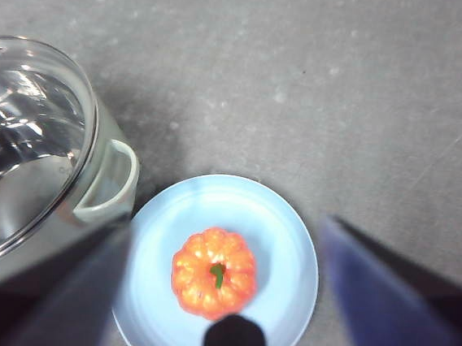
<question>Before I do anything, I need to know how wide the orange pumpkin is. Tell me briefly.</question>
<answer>Around 7.4 centimeters, I'd say.</answer>
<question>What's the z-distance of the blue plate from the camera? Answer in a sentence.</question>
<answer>Its depth is about 40.2 centimeters.</answer>
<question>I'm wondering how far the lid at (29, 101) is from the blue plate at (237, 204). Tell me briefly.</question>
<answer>24.2 centimeters</answer>
